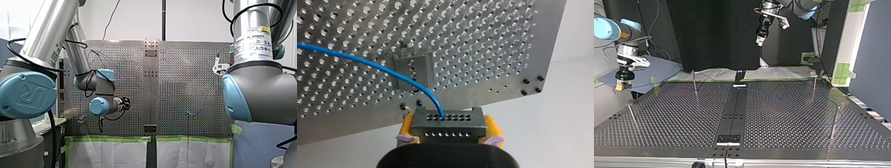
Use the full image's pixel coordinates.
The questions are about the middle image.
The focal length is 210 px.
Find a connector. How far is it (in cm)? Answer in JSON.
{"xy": [448, 121], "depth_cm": 11.9}
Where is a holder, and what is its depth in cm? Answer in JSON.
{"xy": [420, 66], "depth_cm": 20.5}
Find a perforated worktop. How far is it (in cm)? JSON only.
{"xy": [479, 38], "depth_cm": 33.1}
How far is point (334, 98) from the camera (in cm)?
34.0
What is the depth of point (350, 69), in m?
0.315
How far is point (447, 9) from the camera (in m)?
0.292
